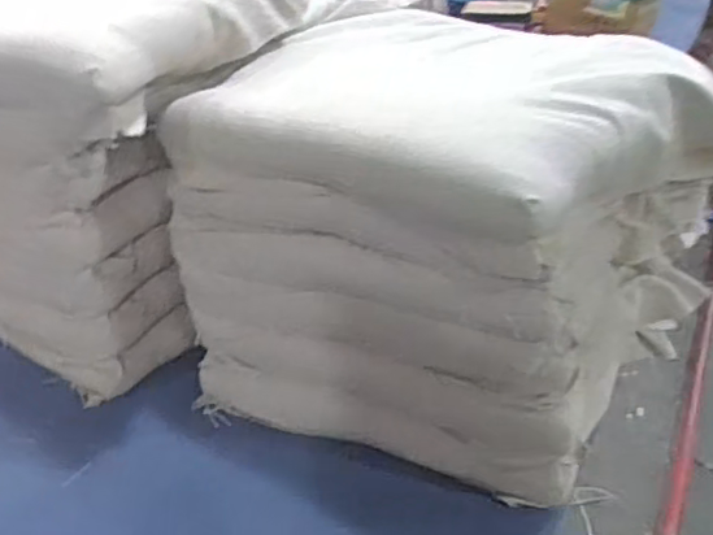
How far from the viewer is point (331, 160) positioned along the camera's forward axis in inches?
31.36

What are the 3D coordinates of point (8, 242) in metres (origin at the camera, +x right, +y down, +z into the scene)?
(-0.411, -0.030, 0.940)

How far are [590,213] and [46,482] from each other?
2.114 feet

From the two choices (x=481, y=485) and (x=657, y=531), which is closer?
(x=481, y=485)

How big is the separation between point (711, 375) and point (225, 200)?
2.262 meters

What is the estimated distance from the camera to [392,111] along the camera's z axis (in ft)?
2.658

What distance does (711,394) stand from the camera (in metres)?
2.638

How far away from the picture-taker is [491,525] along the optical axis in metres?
0.860

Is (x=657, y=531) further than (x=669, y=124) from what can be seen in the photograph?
Yes

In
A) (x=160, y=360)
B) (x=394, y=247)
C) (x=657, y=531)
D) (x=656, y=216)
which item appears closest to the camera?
(x=394, y=247)

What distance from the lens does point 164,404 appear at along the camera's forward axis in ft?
3.312

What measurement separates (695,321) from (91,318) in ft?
6.886

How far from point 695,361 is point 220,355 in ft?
6.316

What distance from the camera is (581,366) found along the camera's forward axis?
0.865 meters

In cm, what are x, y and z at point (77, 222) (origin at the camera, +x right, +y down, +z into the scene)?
(-31.7, -5.1, 91.2)

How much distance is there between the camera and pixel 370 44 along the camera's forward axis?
0.971 m

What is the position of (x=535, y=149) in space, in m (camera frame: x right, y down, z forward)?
(0.152, -0.100, 0.728)

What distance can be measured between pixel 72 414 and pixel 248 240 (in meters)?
0.327

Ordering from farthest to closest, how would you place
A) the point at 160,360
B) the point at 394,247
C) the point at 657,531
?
the point at 657,531 → the point at 160,360 → the point at 394,247

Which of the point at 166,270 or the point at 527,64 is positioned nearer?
the point at 527,64

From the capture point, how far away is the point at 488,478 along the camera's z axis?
0.880 meters

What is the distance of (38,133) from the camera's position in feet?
2.804

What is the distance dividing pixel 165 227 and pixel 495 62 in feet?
1.411
